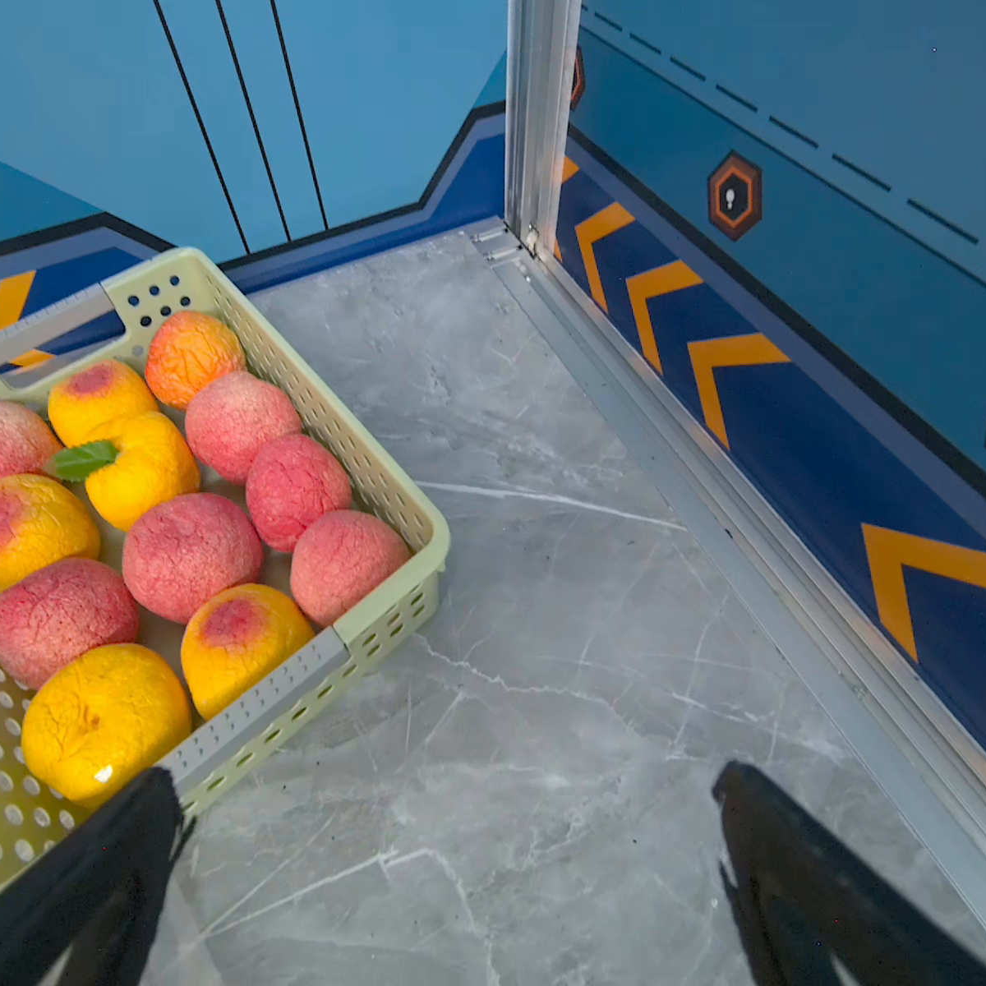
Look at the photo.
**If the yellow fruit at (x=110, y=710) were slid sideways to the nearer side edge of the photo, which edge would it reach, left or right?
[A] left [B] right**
A

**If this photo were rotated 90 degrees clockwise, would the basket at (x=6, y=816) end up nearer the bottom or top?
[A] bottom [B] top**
B

